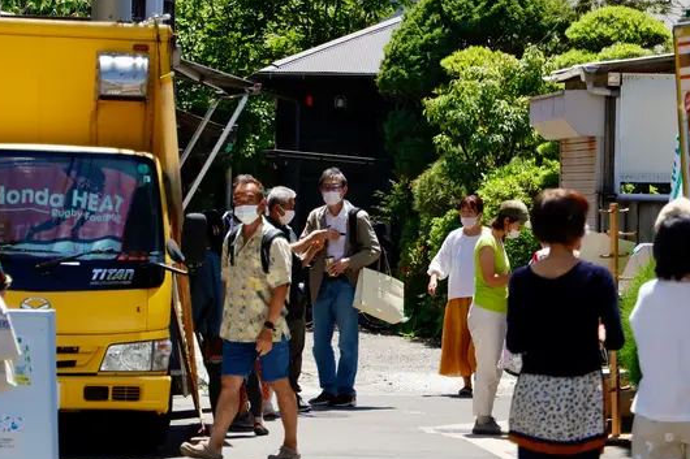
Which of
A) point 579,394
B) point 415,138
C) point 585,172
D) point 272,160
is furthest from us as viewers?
point 272,160

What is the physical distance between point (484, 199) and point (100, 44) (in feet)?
38.5

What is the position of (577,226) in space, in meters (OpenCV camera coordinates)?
(1.00, -0.01, 7.79)

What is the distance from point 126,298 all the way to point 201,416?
109 cm

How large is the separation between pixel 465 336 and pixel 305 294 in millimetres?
1725

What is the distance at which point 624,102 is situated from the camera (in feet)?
68.5

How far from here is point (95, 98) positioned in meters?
13.1

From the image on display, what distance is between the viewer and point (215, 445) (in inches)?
468

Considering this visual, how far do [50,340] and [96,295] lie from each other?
2274 millimetres

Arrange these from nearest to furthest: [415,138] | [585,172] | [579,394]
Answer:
1. [579,394]
2. [585,172]
3. [415,138]

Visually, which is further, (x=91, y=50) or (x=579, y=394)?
(x=91, y=50)

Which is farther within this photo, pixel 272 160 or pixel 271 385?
pixel 272 160

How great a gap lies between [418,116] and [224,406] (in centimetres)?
2185

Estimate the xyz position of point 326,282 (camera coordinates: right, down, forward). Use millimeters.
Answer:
(-163, 462, 15769)

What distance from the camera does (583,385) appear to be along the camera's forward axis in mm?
7747

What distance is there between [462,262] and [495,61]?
12.8m

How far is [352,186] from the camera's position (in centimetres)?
3808

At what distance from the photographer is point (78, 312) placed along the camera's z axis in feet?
39.3

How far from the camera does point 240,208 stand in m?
11.8

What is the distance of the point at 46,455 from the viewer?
9.77 m

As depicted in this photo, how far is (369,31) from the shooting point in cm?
3995

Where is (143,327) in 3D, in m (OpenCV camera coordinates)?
(-1.33, 0.64, 12.08)
